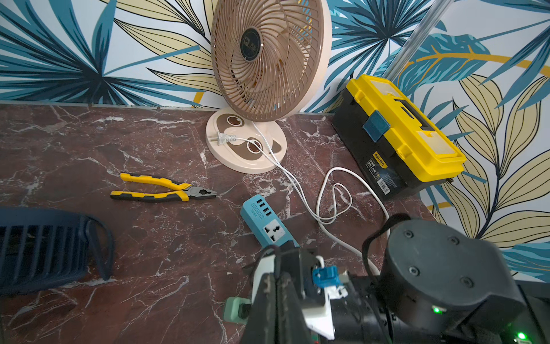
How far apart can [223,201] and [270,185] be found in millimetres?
121

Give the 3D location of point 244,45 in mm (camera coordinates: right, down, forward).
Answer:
(-51, -201, 328)

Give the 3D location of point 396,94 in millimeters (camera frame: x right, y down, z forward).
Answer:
(380, -224, 599)

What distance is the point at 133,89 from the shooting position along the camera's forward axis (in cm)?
47.3

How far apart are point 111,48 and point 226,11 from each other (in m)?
0.261

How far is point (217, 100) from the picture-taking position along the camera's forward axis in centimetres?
57.8

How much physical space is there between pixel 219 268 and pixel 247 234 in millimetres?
77

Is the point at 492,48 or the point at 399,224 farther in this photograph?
the point at 492,48

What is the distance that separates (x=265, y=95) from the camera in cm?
35.0

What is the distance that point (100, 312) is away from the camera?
0.260 meters

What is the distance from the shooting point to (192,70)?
1.610 feet

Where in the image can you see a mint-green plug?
(234, 310)

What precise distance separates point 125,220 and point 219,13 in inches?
15.28

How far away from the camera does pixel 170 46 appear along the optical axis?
436mm

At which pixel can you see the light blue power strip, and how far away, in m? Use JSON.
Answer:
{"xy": [261, 220], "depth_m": 0.378}

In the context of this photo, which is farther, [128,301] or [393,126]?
[393,126]

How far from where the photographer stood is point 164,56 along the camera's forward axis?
44.6cm

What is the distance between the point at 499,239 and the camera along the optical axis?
0.530 m

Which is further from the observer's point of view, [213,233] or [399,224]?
[213,233]
